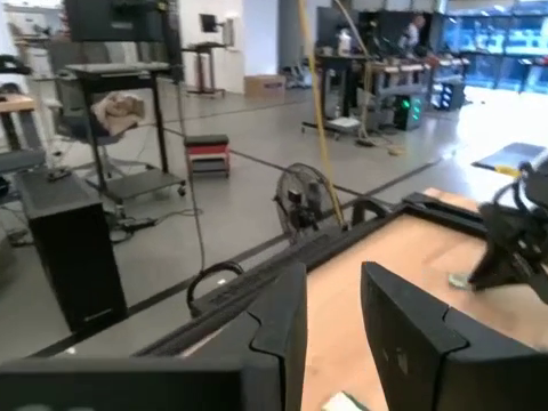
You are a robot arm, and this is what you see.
The point at (59, 272) — depth? No need to be exact.
Looks like 1.6 meters.

What depth would a depth sensor at the camera report for the point at (227, 82)? No need to be exact.
Its depth is about 6.3 meters.

What is the true 3D distance from the point at (153, 324) to the point at (59, 272)? No need to be exact.
Around 0.5 meters.

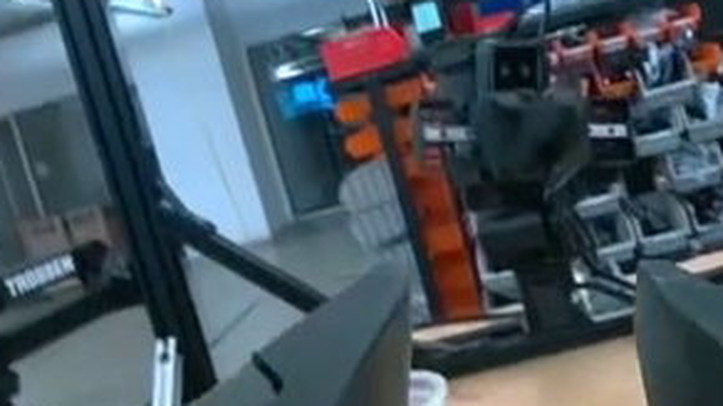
The point at (370, 43) — depth? No need to be exact.
Looks like 2.6 meters.

What depth would a depth sensor at the camera report for the point at (692, 13)? No need to be exact.
Its depth is about 2.2 meters.

What is the true 3D distance from the point at (654, 144) to the point at (667, 77)? No need to be exact.
Around 0.2 meters.

